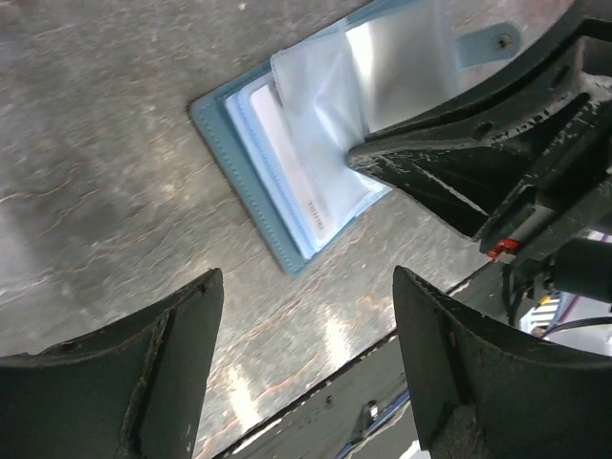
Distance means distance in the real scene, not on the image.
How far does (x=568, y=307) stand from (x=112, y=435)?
1.871ft

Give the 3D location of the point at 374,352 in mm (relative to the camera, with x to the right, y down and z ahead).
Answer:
(45, 88, 270)

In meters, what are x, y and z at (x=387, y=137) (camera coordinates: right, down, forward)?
(0.039, -0.048, 0.194)

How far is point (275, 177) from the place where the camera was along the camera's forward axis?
0.613 feet

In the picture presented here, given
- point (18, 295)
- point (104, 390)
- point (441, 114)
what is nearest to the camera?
point (104, 390)

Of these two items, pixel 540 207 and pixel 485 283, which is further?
pixel 485 283

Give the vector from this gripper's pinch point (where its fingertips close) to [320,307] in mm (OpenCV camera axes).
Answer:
(8, 28, 83)

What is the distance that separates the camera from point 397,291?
0.143 metres

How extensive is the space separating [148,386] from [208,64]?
0.136m

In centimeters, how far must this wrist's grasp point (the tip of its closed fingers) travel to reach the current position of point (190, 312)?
5.2

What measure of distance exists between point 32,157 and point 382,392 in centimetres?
26.1

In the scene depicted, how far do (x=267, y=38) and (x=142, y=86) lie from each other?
0.065 metres

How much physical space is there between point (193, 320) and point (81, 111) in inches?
3.66

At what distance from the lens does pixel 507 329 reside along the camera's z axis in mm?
88

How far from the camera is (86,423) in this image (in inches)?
2.48

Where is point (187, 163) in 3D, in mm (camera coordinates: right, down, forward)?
(-55, -30, 168)

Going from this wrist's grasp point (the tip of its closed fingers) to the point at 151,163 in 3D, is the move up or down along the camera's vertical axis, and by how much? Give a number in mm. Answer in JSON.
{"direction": "up", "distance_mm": 48}

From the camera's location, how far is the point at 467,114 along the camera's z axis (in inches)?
6.51

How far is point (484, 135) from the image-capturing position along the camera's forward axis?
148mm

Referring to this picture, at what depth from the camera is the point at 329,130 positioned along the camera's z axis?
0.654 feet

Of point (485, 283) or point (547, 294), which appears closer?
point (485, 283)

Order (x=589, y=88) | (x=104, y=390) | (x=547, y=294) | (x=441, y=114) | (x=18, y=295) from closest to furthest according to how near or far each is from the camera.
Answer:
(x=104, y=390) → (x=589, y=88) → (x=18, y=295) → (x=441, y=114) → (x=547, y=294)

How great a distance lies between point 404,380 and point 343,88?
0.225 m

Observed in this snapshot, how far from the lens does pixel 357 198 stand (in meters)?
0.225

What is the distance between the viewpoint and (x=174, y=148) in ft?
0.535

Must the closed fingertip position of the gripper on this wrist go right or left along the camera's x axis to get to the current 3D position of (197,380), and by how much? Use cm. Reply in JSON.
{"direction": "left", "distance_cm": 3.3}

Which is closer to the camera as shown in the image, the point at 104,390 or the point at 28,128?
the point at 104,390
